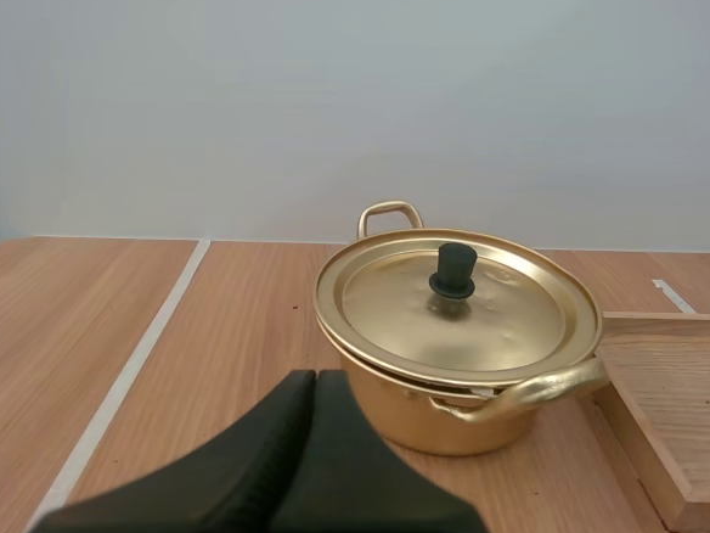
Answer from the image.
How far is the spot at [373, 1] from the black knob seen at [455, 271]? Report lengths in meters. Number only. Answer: 0.248
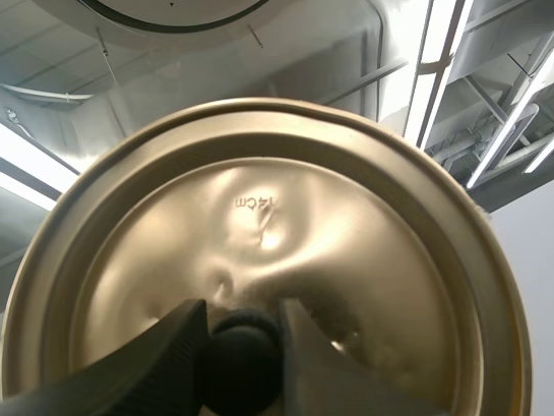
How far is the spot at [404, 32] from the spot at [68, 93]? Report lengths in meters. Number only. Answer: 1.571
